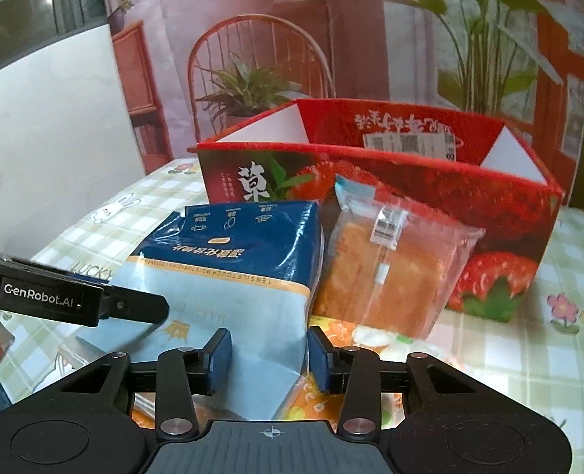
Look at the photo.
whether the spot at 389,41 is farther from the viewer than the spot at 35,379 yes
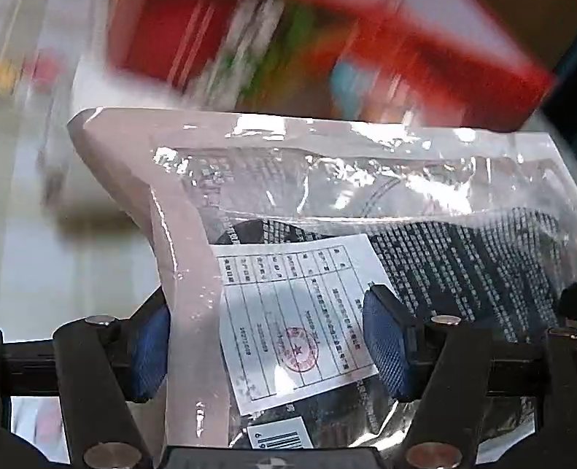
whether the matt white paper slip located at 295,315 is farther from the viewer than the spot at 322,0 no
